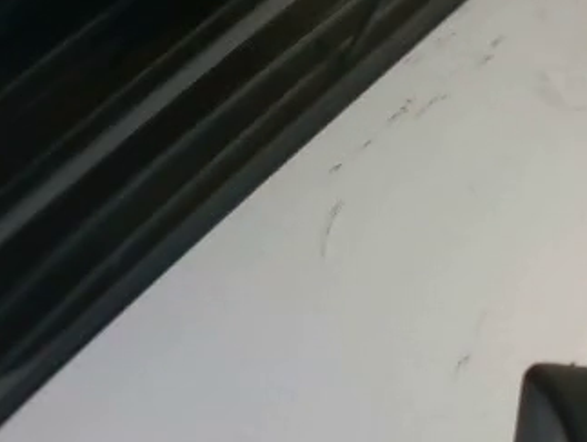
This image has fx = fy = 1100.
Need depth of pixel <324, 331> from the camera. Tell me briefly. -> 405 mm, roughly.
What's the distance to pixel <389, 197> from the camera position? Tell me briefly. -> It's about 433 mm away.
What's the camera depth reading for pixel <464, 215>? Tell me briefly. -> It's 433 mm away.
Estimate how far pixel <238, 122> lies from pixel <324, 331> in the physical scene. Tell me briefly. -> 84 mm
